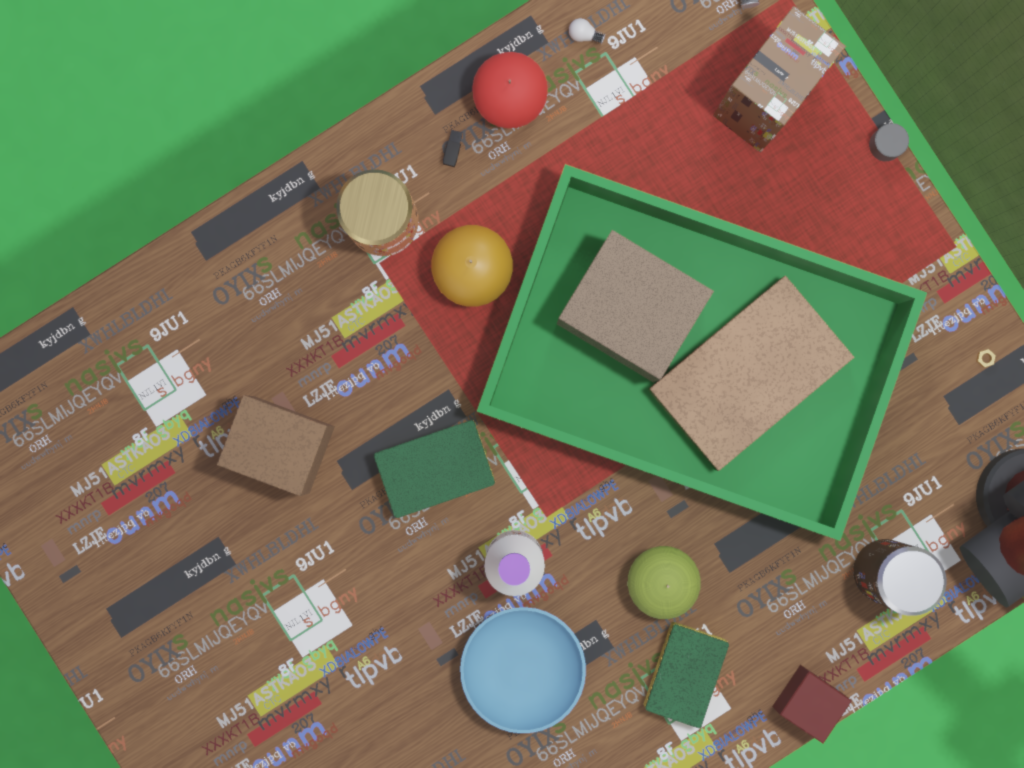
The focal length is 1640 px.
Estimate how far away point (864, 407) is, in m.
1.676
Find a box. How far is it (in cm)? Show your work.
Location: (634, 307)
Opposite edges: (584, 277), (684, 337)
Size in pixels = sqrt((684 - 584)**2 + (337 - 277)**2) = 117 px
Real size ~ 11.5 cm
Depth = focal length * real size / size in pixels = 1640 * 11.5 / 117 = 161.2 cm
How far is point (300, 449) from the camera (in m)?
1.617
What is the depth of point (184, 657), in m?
1.687
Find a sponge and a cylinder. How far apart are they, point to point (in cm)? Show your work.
Sponge: pixel (434, 469), depth ~ 165.9 cm
Cylinder: pixel (889, 142), depth ~ 166.9 cm
Difference across the image ~ 57.0 cm
Depth difference = 166.9 - 165.9 = 1.0 cm
Total distance = sqrt(difference across the image**2 + depth difference**2) = sqrt(57.0**2 + 1.0**2) = 57.0 cm
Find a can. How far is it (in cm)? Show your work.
Location: (377, 212)
Opposite edges: (349, 236), (407, 188)
Size in pixels = sqrt((407 - 349)**2 + (236 - 188)**2) = 75 px
Real size ~ 7.3 cm
Depth = focal length * real size / size in pixels = 1640 * 7.3 / 75 = 159.6 cm
